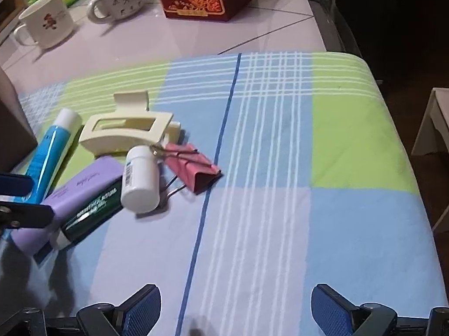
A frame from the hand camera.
Prompt: With fingers that open to 40 millimetres, is the white pill bottle too wide for the gripper to close around it? Format: JSON
Response: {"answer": false}

Prompt: For the white pill bottle to end up horizontally centred in the image, which way sideways does it need to move? Format: JSON
Response: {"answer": "right"}

Prompt: Given the location of the white pill bottle near (x=140, y=198), what camera-frame translation (left/right, up/down, forward/back) would bring the dark green lip gel tube near (x=106, y=203) to it? In millimetres, please. Count left and down and forward as positive. Format: JSON
Response: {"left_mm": -33, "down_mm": -3, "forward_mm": -19}

